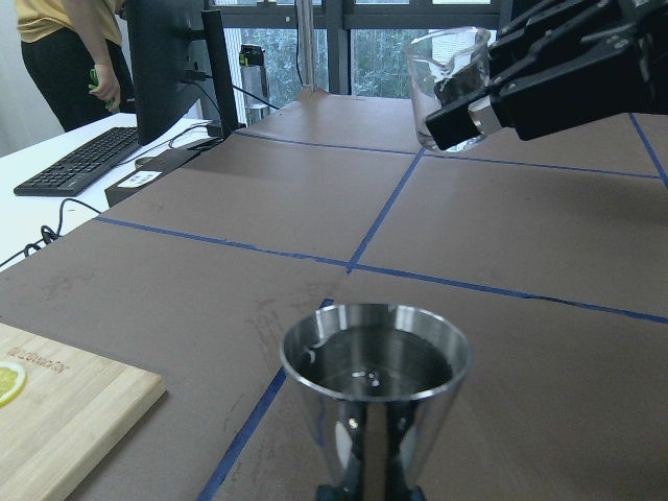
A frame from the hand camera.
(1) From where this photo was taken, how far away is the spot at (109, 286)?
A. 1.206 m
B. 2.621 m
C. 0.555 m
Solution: C.
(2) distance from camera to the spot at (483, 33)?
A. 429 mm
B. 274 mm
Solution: B.
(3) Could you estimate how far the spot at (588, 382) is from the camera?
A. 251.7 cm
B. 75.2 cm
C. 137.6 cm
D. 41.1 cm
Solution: D.
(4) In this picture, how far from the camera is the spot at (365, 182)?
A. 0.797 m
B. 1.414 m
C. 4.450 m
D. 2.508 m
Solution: A.
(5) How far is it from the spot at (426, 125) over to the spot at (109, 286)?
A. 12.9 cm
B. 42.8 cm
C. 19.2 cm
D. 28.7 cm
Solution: B.
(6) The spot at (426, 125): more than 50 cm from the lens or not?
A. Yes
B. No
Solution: B.
